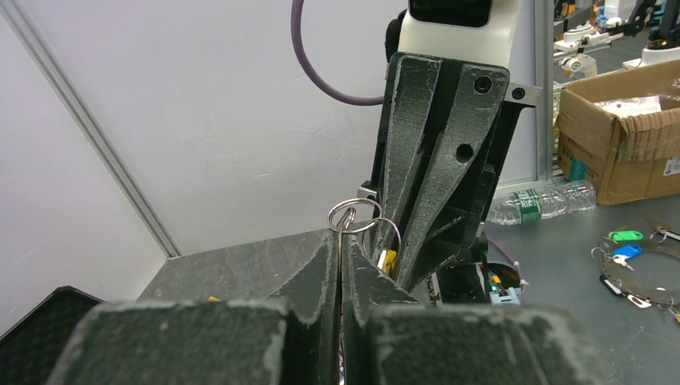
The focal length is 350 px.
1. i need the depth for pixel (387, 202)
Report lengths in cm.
It's about 16.3 cm away.
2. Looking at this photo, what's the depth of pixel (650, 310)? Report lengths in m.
That's 0.477 m.
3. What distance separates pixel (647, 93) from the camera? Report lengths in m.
Pixel (647, 93) sits about 0.690 m away.
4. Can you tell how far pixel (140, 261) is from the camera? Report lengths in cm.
Roughly 90.9 cm from the viewpoint.
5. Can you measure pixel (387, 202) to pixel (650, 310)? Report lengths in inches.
21.1 in
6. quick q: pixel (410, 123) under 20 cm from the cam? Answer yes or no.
yes
